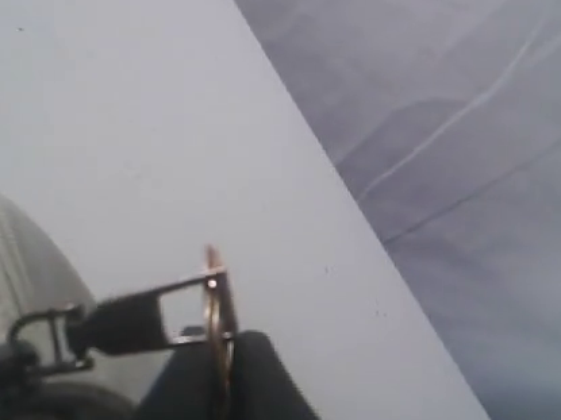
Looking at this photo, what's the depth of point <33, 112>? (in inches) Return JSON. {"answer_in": 13.7}
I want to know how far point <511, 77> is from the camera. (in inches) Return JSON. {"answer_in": 17.7}
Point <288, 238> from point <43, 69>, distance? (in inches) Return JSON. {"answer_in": 6.8}
